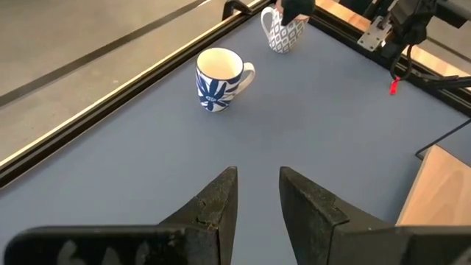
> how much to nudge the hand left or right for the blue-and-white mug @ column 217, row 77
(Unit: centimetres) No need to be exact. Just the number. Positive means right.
-5
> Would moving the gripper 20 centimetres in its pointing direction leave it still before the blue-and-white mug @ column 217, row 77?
yes
